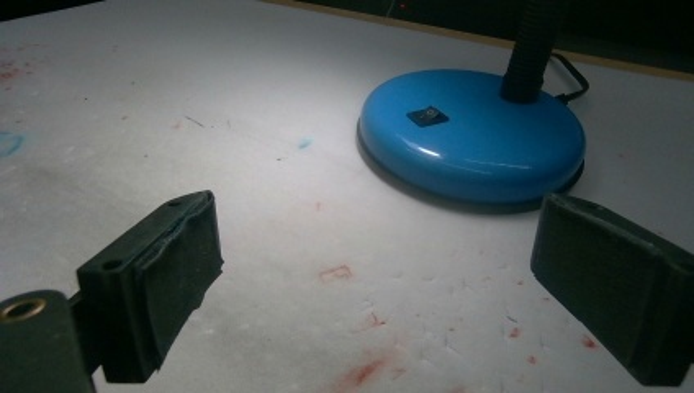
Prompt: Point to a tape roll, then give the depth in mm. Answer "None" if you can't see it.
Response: None

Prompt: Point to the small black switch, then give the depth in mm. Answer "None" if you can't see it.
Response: column 426, row 117, 213 mm

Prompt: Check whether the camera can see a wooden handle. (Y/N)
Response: N

